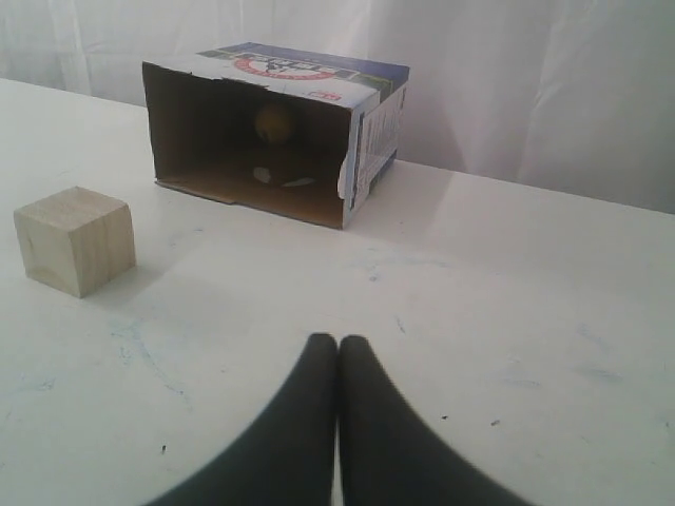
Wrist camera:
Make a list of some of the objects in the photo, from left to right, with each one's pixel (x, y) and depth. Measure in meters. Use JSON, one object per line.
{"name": "wooden block", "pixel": [75, 240], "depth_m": 0.403}
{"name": "open cardboard box", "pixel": [203, 109], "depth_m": 0.662}

